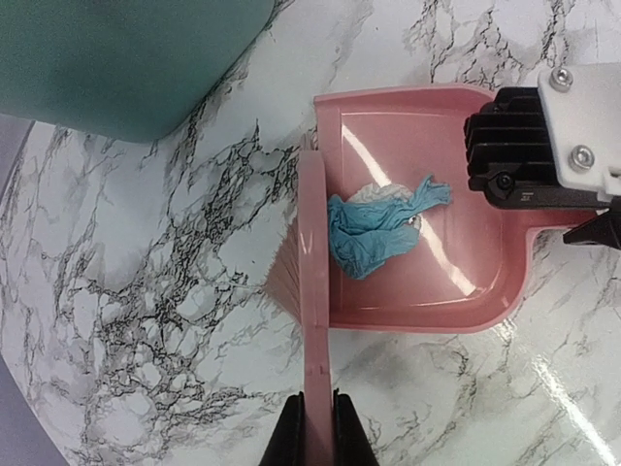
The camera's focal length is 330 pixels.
Find which of the spot at pixel column 314, row 362 and the spot at pixel column 474, row 223 lies farther from the camera. Use a full sentence. -> Of the spot at pixel column 314, row 362 and the spot at pixel column 474, row 223, the one sitting further away is the spot at pixel column 474, row 223.
Tell me the distance between the camera and the spot at pixel column 384, row 300. Use a full sentence. -> As far as I can tell, the spot at pixel column 384, row 300 is 19.3 cm from the camera.
How much more depth does the spot at pixel column 453, row 264 have than the spot at pixel column 315, row 339? Use a full sentence. -> The camera's distance to the spot at pixel column 453, row 264 is greater than its distance to the spot at pixel column 315, row 339 by 7.8 cm.
Find the distance between the spot at pixel column 71, row 180 and the camera. Use a full sentence. -> The depth of the spot at pixel column 71, row 180 is 26.6 cm.
Work out how far the spot at pixel column 466, row 330 is from the camera's viewpoint. Use a full sentence. -> The distance between the lens and the spot at pixel column 466, row 330 is 16.0 cm.
